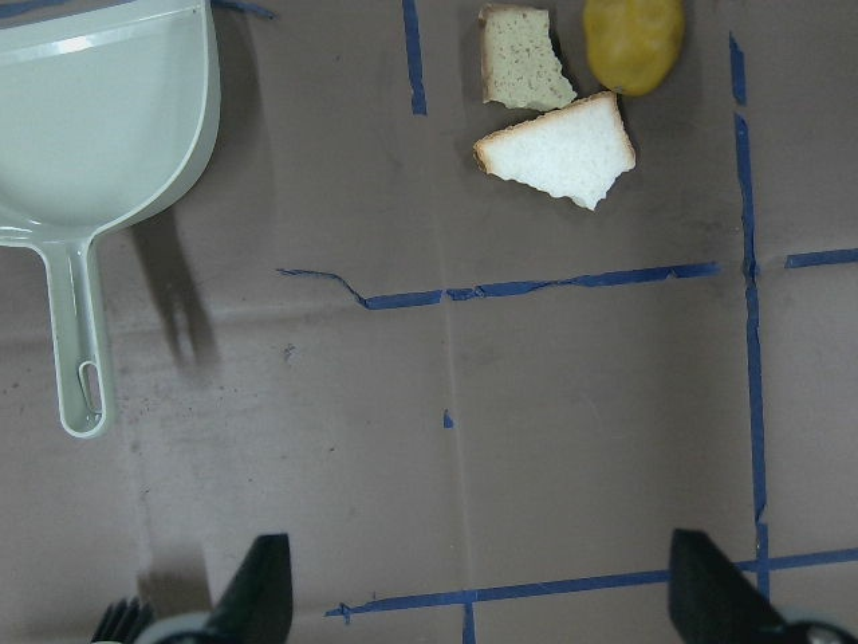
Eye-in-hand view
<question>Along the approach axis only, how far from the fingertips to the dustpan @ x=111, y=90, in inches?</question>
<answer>about 12.3in</answer>
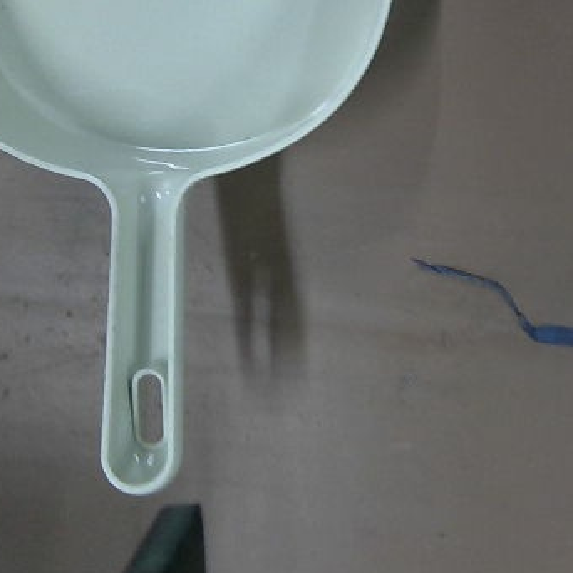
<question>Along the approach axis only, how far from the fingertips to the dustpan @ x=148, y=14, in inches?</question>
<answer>about 9.6in</answer>
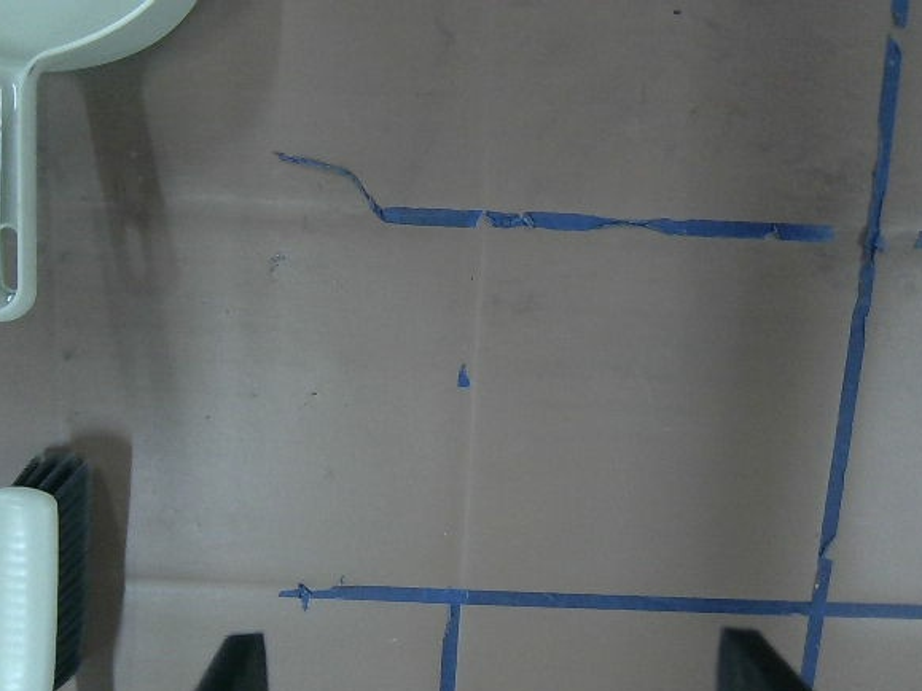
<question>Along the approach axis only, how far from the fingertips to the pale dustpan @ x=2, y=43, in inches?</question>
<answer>about 11.0in</answer>
